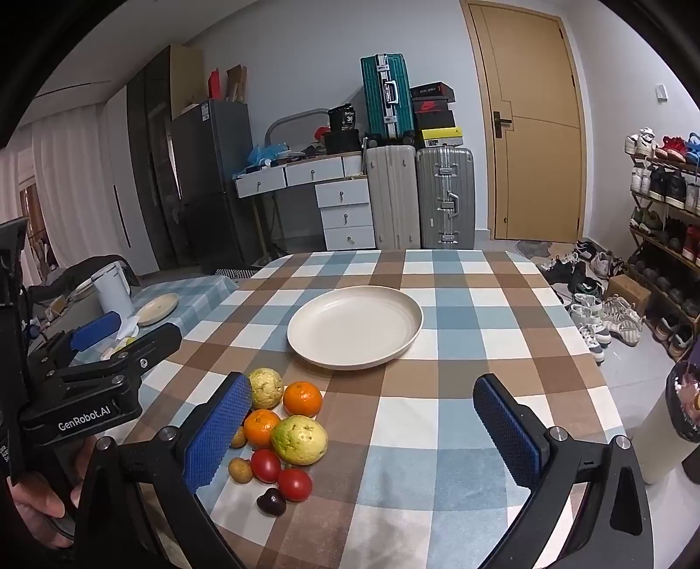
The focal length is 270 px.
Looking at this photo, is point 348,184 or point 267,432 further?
point 348,184

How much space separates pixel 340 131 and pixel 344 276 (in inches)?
52.80

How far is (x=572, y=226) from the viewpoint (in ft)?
5.86

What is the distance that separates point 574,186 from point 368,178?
180.7cm

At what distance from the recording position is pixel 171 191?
1.83m

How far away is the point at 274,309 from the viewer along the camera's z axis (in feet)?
1.63

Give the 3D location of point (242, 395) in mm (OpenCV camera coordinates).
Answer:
(-51, 39, 100)

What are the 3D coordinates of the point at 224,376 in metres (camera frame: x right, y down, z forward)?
(-0.201, 0.107, 0.344)

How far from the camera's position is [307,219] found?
2191 mm

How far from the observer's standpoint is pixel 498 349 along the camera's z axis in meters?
0.33

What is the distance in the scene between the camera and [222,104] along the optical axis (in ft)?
4.72

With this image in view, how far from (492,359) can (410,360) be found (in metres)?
0.11

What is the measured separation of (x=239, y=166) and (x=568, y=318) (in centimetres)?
227.0

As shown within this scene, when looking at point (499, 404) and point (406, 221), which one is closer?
point (499, 404)

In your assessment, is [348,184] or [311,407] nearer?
[311,407]

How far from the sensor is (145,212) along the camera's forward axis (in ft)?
6.54

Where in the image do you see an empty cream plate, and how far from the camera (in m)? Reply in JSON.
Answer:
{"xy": [355, 326], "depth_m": 0.411}

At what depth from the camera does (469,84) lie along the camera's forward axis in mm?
1410
